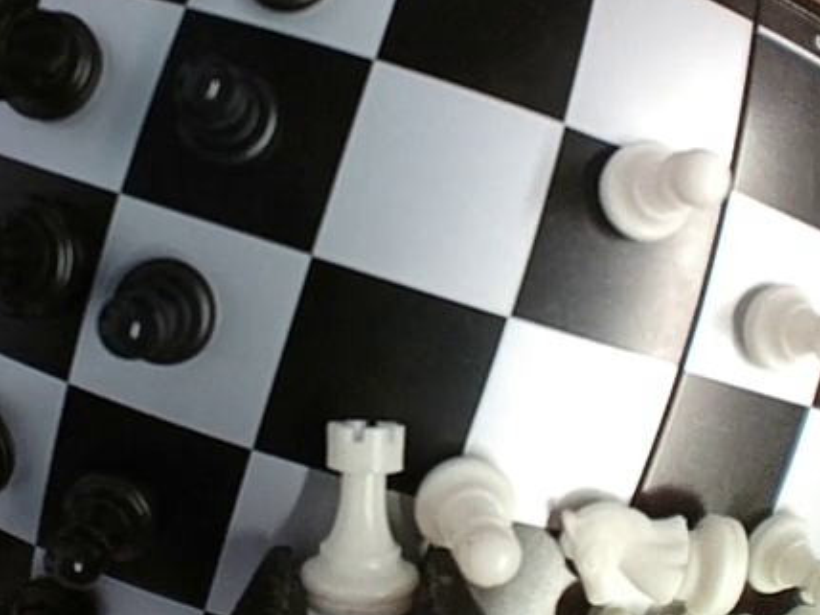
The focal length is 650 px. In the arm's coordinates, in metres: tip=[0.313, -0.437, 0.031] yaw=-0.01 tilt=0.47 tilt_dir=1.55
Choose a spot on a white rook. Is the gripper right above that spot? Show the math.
White rook: pixel (359, 579)
Spot straight below the gripper: (359, 577)
Offset right in the image: about 0.000 m
Offset up in the image: about 0.005 m
Image right, in the arm's axes = (cos(yaw), sin(yaw)) = (cos(-0.01), sin(-0.01)) = (1.000, -0.010)
Image up, in the arm's axes = (-sin(yaw), cos(yaw)) = (0.010, 1.000)
Move = offset right * image right + offset up * image up = 0.000 * (1.000, -0.010) + 0.005 * (0.010, 1.000) = (0.000, 0.005) m
Goal = tip + move = (0.313, -0.437) + (0.000, 0.005) = (0.313, -0.432) m
Distance to move = sqrt(0.000^2 + 0.005^2) = 0.005 m
Lined up (within 0.02 m)? 0.005 < 0.02, so yes
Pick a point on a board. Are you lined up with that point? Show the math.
Board: pixel (422, 271)
Spot straight below the gripper: (359, 577)
Offset right in the image: about 0.010 m
Offset up in the image: about 0.048 m
Image right, in the arm's axes = (cos(yaw), sin(yaw)) = (cos(-0.01), sin(-0.01)) = (1.000, -0.010)
Image up, in the arm's axes = (-sin(yaw), cos(yaw)) = (0.010, 1.000)
Move = offset right * image right + offset up * image up = 0.010 * (1.000, -0.010) + 0.048 * (0.010, 1.000) = (0.010, 0.048) m
Goal = tip + move = (0.313, -0.437) + (0.010, 0.048) = (0.323, -0.389) m
Distance to move = sqrt(0.010^2 + 0.048^2) = 0.049 m
Lined up (within 0.02 m)? 0.049 >= 0.02, so no
